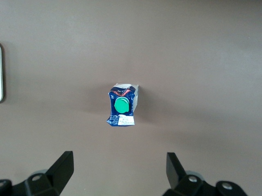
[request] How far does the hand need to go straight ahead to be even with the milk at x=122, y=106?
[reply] 165 mm.
